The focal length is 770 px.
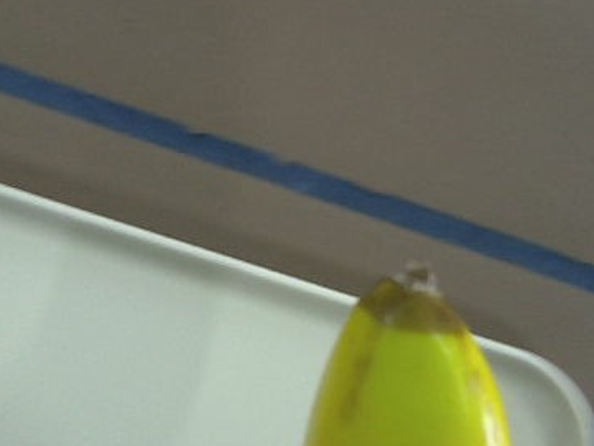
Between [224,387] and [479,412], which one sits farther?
[224,387]

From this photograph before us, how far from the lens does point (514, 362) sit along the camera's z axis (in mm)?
243

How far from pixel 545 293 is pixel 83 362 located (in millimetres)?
148

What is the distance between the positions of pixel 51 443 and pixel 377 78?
0.512 feet

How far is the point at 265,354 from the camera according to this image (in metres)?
0.247

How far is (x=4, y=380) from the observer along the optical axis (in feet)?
0.827

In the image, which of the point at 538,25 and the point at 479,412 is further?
the point at 538,25

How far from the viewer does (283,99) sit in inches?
9.65

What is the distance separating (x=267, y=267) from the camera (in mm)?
246

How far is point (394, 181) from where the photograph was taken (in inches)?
9.63

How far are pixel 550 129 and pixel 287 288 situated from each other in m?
0.099

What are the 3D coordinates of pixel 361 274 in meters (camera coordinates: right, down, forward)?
(0.020, 0.016, 0.245)

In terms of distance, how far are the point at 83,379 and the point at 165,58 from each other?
106mm

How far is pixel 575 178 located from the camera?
24.2cm

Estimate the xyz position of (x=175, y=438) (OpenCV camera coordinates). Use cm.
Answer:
(-3.8, 6.8, 25.0)

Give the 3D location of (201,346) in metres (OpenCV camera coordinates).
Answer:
(-0.030, 0.039, 0.248)

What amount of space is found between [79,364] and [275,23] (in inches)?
4.94

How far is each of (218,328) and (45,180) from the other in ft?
0.239

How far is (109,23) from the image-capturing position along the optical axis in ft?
0.808

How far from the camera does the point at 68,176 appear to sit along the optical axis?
248 millimetres

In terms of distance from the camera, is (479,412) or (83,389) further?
(83,389)
